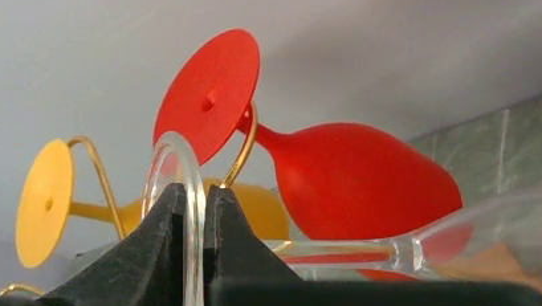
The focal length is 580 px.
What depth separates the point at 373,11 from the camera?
40.8 cm

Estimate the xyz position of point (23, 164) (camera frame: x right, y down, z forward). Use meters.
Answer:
(-0.293, 0.014, 0.657)

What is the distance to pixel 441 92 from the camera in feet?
1.651

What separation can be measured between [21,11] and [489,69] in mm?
365

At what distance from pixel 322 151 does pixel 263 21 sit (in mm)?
153

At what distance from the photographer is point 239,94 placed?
254 millimetres

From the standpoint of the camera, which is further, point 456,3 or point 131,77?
point 131,77

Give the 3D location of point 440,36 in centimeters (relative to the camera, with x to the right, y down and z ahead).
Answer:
(12.5, -8.7, 43.4)

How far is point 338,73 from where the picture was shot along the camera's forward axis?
47.9cm

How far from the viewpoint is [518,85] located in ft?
1.618

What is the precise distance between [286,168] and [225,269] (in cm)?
21.1

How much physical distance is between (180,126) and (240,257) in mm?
185

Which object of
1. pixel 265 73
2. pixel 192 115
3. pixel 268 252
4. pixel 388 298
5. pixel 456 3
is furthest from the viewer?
pixel 265 73

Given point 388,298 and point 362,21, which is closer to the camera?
point 388,298

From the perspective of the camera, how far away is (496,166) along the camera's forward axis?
510 mm

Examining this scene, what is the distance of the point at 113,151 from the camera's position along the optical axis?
61.9 cm

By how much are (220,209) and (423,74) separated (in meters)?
0.388

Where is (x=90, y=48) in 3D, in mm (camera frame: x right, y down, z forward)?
(-144, -83, 446)

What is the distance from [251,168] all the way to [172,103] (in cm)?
36.1

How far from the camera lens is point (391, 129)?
22.17 inches

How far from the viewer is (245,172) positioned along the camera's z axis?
653 mm

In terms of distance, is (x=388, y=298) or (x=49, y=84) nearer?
(x=388, y=298)

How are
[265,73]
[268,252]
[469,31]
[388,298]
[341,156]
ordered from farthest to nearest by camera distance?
1. [265,73]
2. [469,31]
3. [341,156]
4. [268,252]
5. [388,298]
